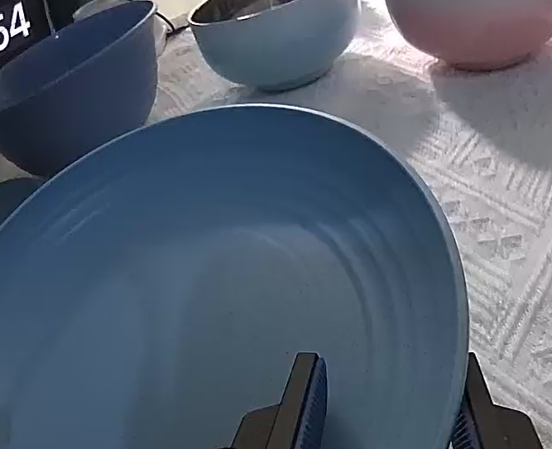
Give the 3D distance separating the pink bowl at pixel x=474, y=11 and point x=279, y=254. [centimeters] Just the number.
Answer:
16.9
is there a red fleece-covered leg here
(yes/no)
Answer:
No
